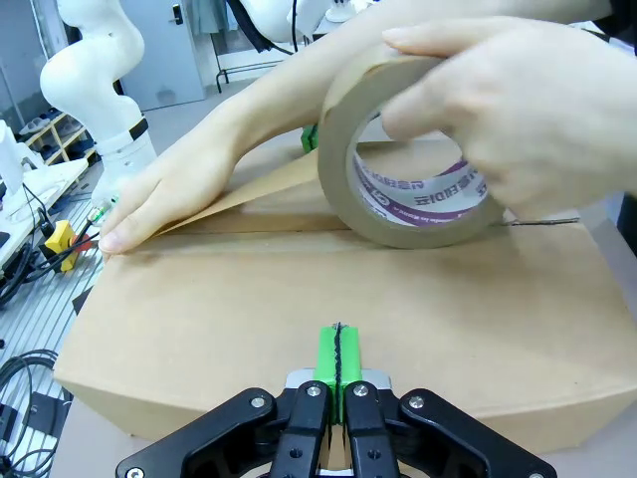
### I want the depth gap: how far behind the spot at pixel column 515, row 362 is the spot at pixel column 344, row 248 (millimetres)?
72 millimeters

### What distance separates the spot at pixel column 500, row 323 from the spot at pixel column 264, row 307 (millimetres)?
122 millimeters

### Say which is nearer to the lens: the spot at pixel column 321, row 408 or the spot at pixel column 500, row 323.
The spot at pixel column 321, row 408

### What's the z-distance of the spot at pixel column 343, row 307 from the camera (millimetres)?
181 millimeters

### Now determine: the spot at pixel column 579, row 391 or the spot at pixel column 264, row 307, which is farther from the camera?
The spot at pixel column 264, row 307

